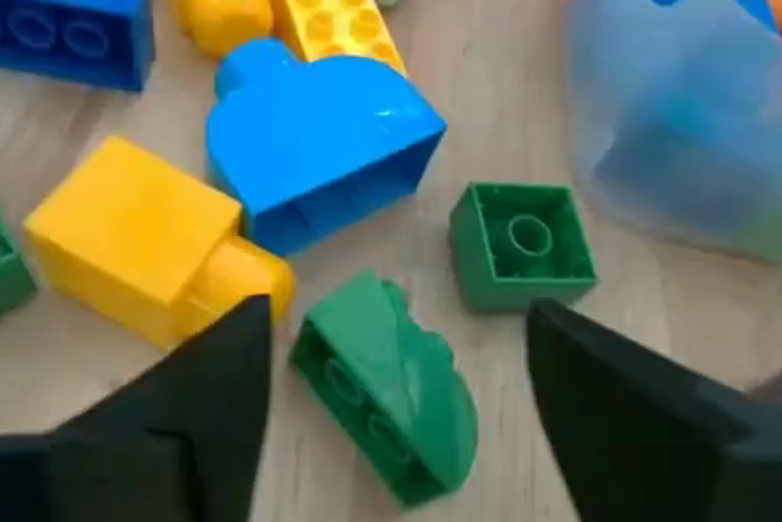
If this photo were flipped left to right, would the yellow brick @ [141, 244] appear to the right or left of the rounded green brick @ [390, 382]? right
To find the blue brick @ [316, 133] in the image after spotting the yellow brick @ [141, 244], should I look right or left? right
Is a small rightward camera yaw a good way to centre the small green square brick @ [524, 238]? yes
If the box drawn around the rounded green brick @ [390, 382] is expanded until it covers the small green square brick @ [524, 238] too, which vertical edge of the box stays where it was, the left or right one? left
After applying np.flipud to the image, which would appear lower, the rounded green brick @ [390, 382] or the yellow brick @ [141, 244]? the yellow brick
